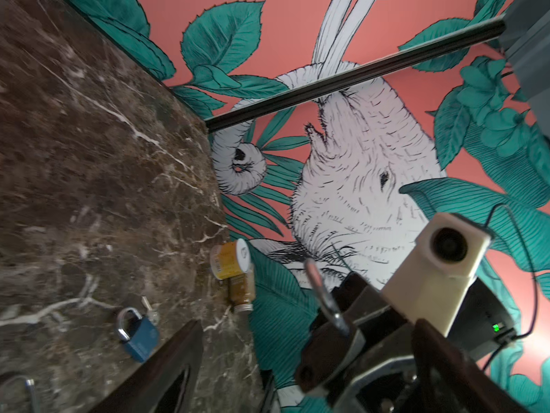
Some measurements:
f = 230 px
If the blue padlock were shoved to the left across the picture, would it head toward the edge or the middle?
The edge.
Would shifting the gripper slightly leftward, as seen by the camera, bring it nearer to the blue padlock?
Yes.
